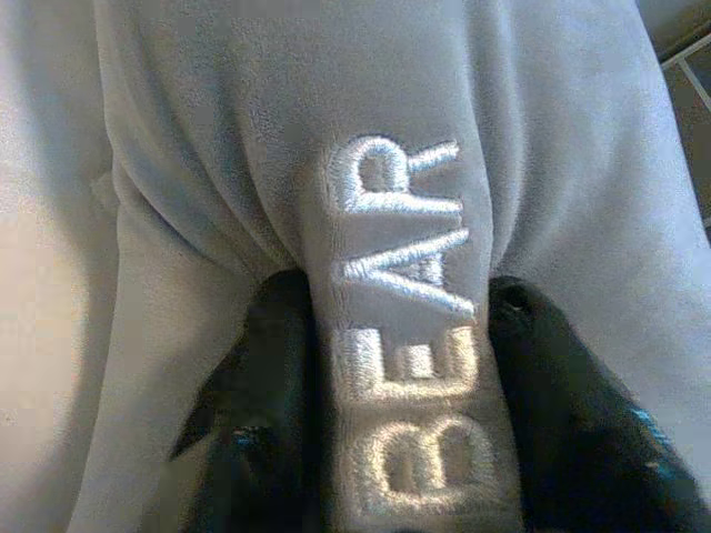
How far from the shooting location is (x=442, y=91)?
86 millimetres

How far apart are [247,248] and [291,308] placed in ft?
0.09

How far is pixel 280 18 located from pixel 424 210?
0.04 meters

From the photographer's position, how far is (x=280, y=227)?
0.09m

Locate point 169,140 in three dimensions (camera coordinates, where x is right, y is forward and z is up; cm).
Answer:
(-3.9, 9.2, 2.6)

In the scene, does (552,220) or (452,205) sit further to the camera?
(552,220)

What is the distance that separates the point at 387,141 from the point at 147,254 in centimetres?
6.7

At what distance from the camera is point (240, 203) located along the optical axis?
0.09m

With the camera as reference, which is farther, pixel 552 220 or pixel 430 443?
pixel 552 220

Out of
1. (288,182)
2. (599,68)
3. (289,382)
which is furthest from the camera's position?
(599,68)

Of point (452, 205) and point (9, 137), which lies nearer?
point (452, 205)

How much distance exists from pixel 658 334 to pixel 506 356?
5.7cm

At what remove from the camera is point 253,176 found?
8.9 cm

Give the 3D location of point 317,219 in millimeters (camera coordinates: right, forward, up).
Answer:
(-8, 79, 9)

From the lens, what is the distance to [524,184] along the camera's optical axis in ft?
0.32

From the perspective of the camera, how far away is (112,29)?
0.09 metres

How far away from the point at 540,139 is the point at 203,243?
80mm

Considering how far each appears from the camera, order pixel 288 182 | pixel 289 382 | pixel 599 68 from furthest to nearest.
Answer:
pixel 599 68 > pixel 288 182 > pixel 289 382

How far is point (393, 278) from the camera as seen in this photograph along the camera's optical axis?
0.07 meters

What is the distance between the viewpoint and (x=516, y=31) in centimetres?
9.8

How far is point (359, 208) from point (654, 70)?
8.5 centimetres

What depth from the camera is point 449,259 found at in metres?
0.08

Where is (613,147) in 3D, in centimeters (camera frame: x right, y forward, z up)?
(5.9, 10.7, 2.9)
